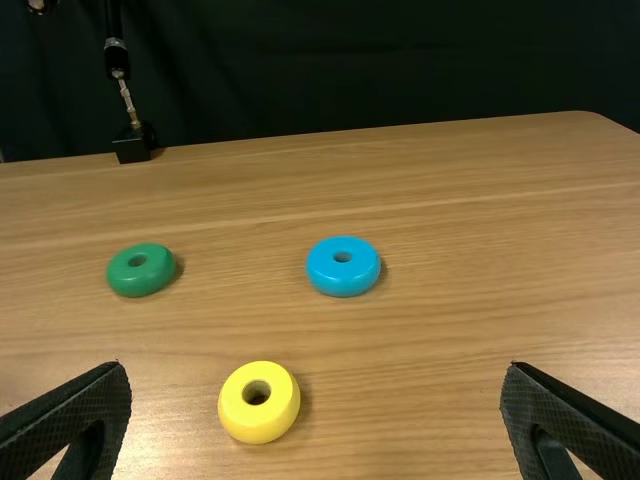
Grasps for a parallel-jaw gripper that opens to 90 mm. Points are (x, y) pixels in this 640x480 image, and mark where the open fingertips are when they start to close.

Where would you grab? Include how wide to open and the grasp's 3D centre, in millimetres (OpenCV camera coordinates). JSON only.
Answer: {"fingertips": [[98, 293], [186, 258]], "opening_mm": 79, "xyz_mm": [-153, 30, 349]}

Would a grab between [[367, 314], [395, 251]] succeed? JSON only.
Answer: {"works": false, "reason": "slips"}

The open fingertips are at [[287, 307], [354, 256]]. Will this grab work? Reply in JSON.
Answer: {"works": false, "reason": "finger_hits_object"}

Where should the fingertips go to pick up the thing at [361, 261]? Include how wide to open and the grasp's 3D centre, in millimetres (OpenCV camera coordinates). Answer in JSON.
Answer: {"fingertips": [[295, 273], [392, 270]], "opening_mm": 83, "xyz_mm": [26, 26, 333]}

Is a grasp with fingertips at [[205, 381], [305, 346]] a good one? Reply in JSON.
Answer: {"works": false, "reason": "slips"}

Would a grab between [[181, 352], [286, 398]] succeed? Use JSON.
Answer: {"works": false, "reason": "finger_hits_object"}

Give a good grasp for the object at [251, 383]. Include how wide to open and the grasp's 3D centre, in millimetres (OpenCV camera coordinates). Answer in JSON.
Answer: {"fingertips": [[204, 430], [315, 389]], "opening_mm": 71, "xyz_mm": [-32, 103, 237]}

